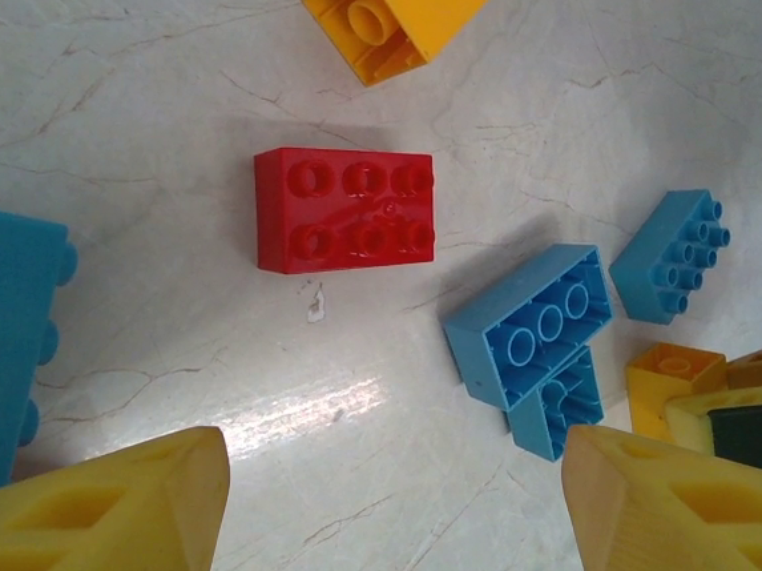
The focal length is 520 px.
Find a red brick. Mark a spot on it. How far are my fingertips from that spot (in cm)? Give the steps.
Where the fingertips would meet: pixel (394, 455), depth: about 9.3 cm
Red brick: pixel (345, 209), depth: about 13.9 cm
Ahead = object depth - fingertip depth = 13.9 - 9.3 = 4.6 cm
Right of the fingertips: about -1.3 cm
Down from the fingertips: about -4.8 cm
Distance = sqrt(ahead^2 + right^2 + down^2) = sqrt(4.6^2 + (-1.3)^2 + (-4.8)^2) = 6.8 cm
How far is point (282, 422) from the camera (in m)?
0.152
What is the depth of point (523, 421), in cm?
19.2
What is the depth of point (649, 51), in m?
0.246
